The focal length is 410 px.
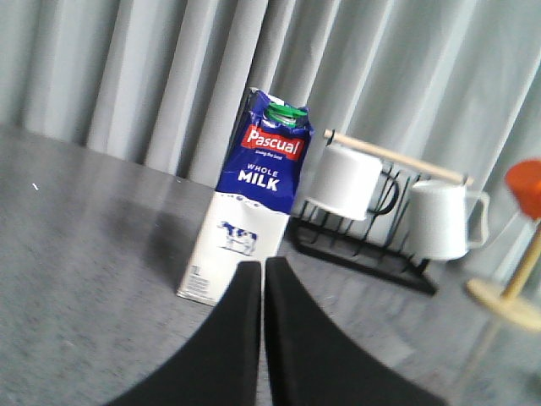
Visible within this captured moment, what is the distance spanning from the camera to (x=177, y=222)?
556mm

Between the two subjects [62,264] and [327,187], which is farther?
[327,187]

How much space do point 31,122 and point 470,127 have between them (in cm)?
81.0

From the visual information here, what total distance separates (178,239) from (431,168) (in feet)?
1.340

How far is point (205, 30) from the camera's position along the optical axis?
2.347 feet

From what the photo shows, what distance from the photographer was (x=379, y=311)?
1.674 ft

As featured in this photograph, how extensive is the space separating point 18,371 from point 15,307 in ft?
0.216

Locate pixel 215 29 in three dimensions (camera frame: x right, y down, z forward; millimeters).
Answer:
(-99, -273, 733)

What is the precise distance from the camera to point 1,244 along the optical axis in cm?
37.1

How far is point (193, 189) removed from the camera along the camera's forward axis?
2.424ft

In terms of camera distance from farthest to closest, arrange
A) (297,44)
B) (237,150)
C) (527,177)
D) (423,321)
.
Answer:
(297,44), (527,177), (423,321), (237,150)

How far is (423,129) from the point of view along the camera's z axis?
0.812m

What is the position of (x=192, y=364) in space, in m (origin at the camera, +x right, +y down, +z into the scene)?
(-0.013, 0.030, 0.068)

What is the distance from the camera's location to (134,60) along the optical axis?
719 mm

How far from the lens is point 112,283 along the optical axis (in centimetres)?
37.0

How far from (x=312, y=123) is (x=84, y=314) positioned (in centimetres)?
57.4

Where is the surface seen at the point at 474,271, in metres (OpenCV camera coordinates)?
(0.434, 0.187, 0.890)

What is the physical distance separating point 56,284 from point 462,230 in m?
0.519

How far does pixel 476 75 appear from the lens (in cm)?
79.0

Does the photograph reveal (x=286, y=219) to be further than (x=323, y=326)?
Yes

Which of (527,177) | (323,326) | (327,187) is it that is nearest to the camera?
(323,326)

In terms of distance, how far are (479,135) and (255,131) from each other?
0.623 meters

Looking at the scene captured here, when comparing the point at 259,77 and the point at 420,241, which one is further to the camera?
the point at 259,77
